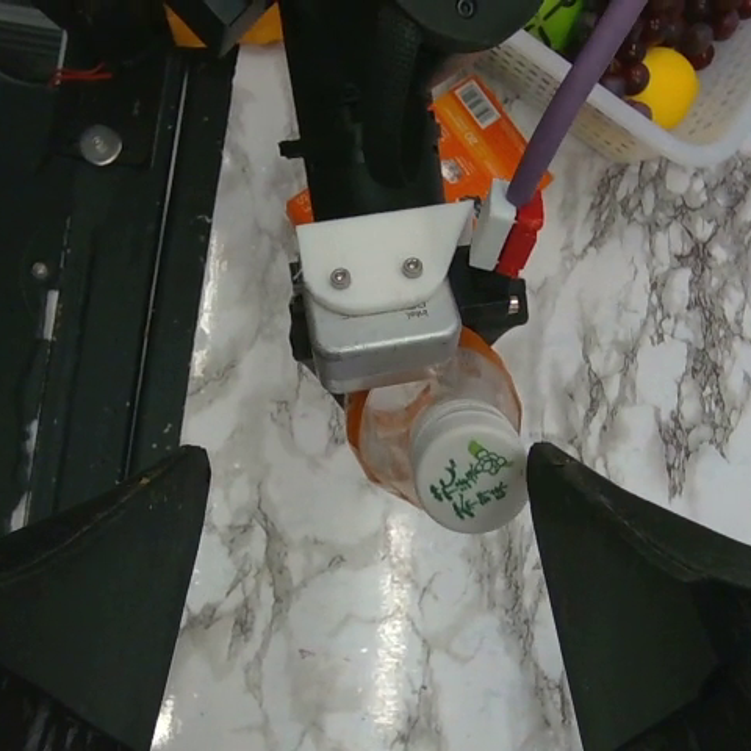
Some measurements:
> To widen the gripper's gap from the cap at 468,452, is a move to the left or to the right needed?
Left
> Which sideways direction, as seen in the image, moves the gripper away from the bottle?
Left
